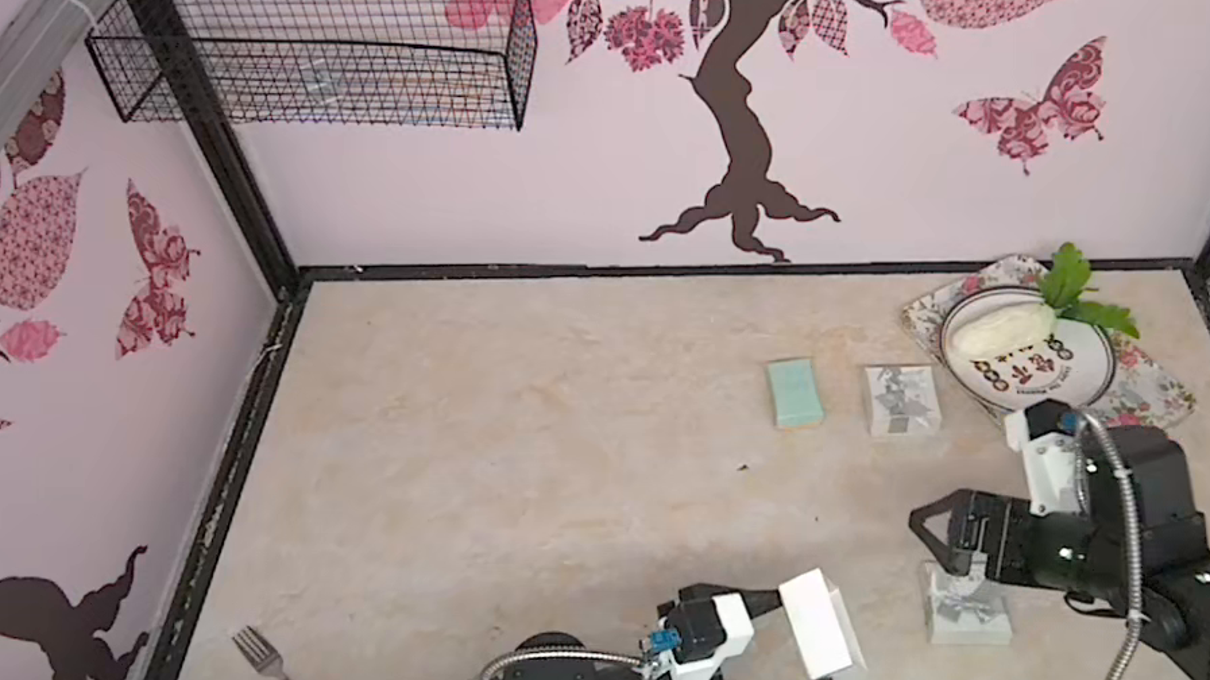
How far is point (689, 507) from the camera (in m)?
1.02
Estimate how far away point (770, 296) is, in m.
1.22
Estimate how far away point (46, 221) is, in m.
0.83
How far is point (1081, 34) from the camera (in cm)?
105.7
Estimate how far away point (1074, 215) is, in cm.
121.9
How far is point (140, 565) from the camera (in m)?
0.96
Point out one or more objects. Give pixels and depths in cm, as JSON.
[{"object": "mint green box lid", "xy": [795, 398], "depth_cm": 107.4}, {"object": "clear plastic ring bag", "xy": [903, 401], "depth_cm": 105.6}, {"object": "white toy radish", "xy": [1064, 289], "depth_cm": 116.1}, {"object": "silver metal fork", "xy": [262, 653], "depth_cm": 91.2}, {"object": "black wire basket", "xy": [359, 20], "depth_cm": 96.9}]
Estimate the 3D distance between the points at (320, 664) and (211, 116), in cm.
58.8
